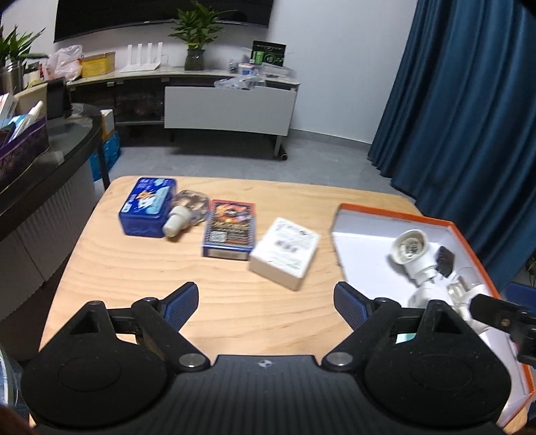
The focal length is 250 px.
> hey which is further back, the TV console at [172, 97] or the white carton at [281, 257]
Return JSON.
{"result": "TV console"}
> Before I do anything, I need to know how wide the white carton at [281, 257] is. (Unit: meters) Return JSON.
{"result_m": 0.059}
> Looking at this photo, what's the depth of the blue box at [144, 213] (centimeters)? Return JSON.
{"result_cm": 26.5}
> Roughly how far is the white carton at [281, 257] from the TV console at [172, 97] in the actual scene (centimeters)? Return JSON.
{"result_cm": 103.6}
